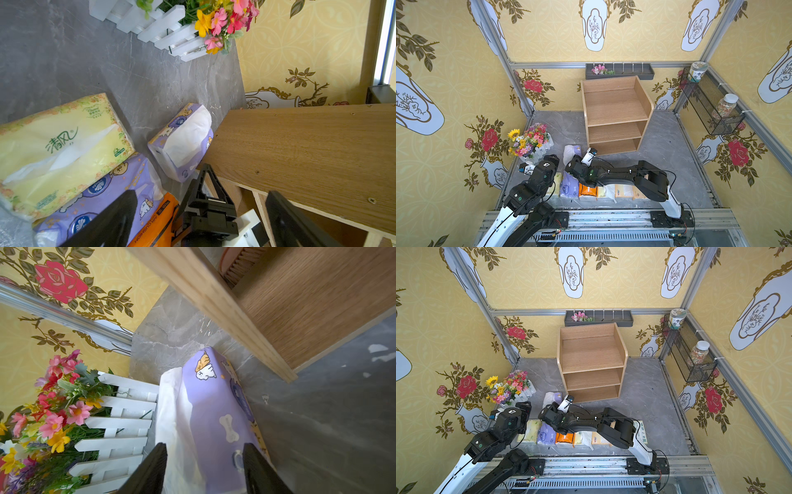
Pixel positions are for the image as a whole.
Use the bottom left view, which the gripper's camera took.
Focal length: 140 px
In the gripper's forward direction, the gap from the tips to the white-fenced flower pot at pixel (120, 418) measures 13.9 cm.
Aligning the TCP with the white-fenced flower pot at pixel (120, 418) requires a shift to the left.
